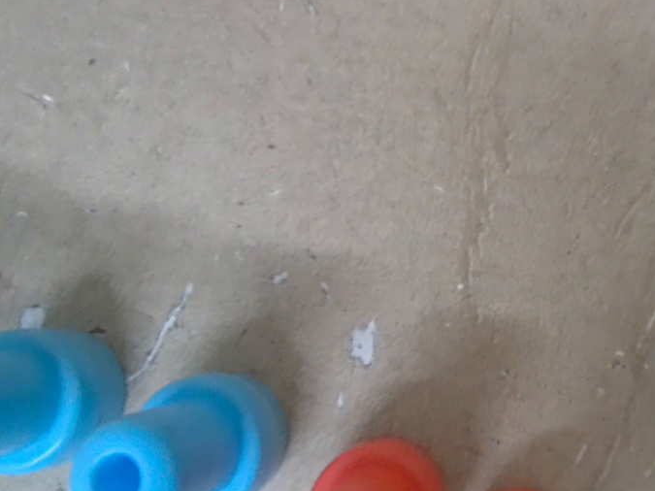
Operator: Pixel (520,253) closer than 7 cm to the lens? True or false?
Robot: False.
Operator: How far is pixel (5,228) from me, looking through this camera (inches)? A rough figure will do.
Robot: Roughly 7 in.
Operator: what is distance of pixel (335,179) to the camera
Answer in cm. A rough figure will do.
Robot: Roughly 15 cm.
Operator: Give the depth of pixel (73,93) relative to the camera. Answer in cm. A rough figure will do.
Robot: Roughly 17 cm.
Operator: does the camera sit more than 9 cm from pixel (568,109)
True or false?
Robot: True.
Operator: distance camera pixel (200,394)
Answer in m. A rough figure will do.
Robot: Roughly 0.14 m.
